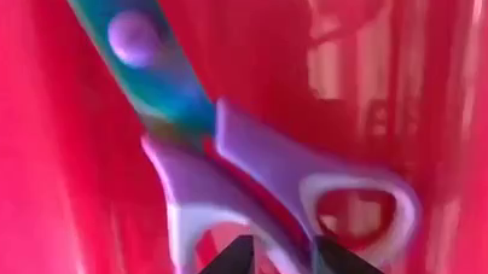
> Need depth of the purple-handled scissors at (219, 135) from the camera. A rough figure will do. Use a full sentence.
The camera is separated from the purple-handled scissors at (219, 135) by 4 inches.
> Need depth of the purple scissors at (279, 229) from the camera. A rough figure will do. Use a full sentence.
The camera is separated from the purple scissors at (279, 229) by 5 inches.
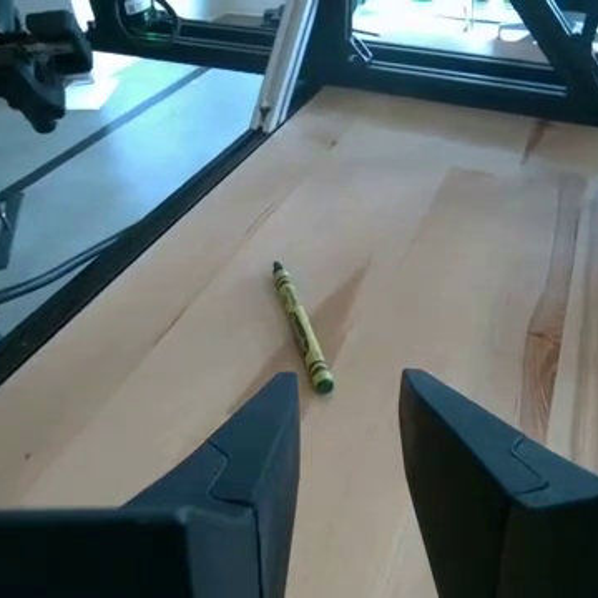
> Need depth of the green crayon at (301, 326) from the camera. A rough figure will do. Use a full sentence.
The camera is separated from the green crayon at (301, 326) by 10 inches.
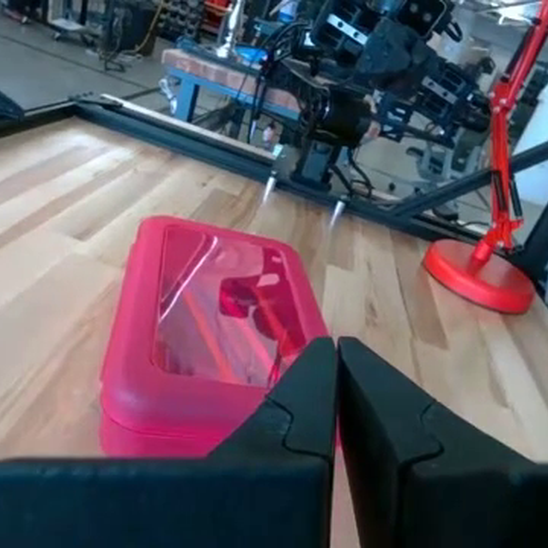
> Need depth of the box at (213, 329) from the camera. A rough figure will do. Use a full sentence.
The camera is separated from the box at (213, 329) by 14 inches.
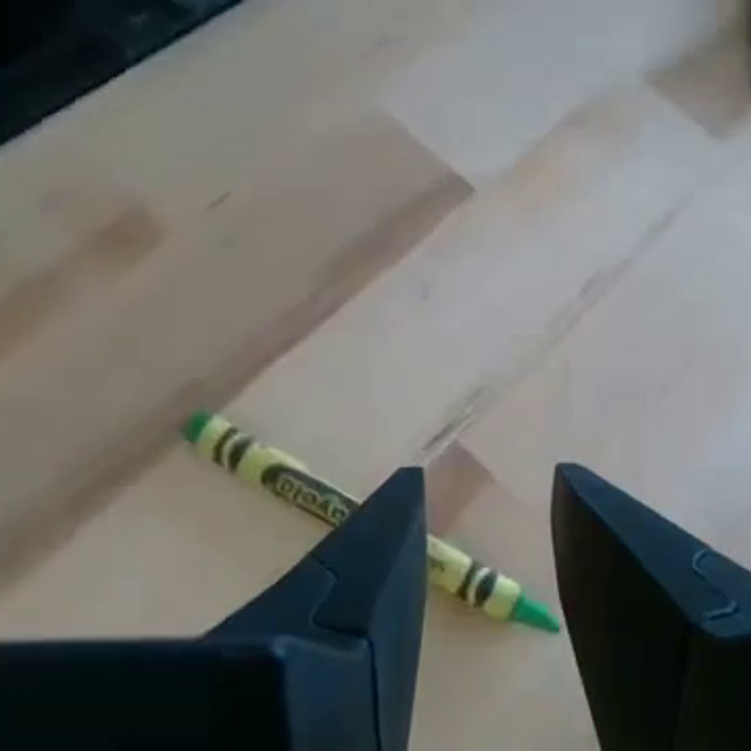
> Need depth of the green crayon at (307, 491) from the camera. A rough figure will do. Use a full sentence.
The camera is separated from the green crayon at (307, 491) by 6 inches.
